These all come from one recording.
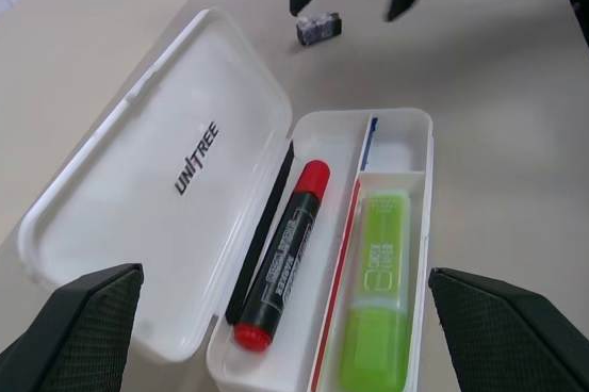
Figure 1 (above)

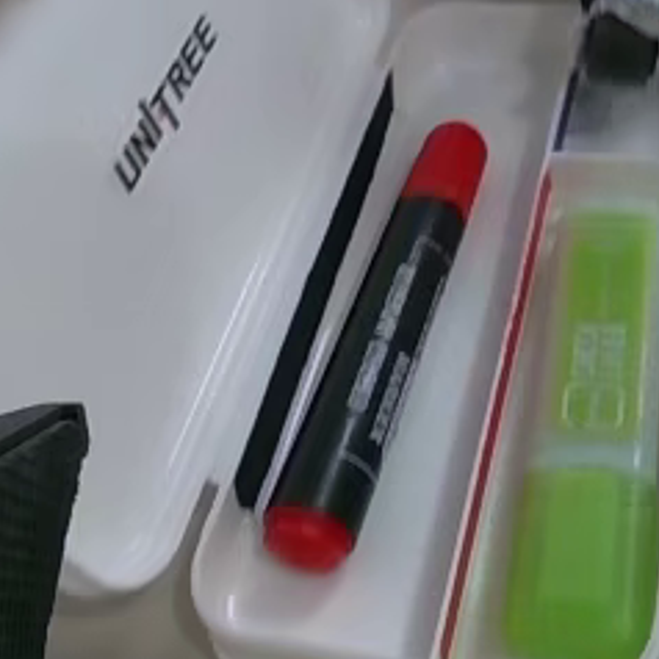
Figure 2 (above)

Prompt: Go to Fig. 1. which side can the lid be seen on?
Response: left

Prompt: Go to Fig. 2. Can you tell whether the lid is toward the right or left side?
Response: left

